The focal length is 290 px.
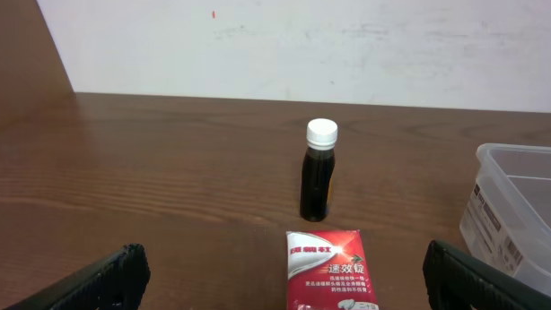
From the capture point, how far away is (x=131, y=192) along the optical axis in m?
0.379

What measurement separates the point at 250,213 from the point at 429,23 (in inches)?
17.46

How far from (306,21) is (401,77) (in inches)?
8.24

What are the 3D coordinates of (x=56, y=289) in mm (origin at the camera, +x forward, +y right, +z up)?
(64, -48, -30)

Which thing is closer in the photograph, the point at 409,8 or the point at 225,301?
the point at 225,301

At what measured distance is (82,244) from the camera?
0.310 m

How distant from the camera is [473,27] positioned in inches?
19.15

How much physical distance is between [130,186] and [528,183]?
45.8 centimetres

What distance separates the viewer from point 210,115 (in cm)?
56.8

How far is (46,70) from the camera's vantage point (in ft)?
1.998

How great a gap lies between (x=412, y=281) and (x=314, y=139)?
161 mm

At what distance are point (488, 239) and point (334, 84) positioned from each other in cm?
39.5

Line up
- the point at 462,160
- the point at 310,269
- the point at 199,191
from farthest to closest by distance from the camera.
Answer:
the point at 462,160 → the point at 199,191 → the point at 310,269

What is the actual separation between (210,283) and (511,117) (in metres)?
0.606

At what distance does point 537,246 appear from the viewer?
7.62 inches

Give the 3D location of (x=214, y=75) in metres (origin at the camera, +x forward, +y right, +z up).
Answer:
(0.606, -0.126, 0.165)

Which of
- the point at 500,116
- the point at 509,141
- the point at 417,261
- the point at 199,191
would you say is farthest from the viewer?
the point at 500,116

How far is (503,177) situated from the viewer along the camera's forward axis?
0.785ft

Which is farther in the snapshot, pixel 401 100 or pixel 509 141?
pixel 401 100

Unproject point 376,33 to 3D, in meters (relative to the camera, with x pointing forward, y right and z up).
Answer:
(0.515, 0.181, 0.217)

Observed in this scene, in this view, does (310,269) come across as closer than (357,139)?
Yes

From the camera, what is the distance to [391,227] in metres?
0.323

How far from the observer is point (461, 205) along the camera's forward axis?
34.8 centimetres
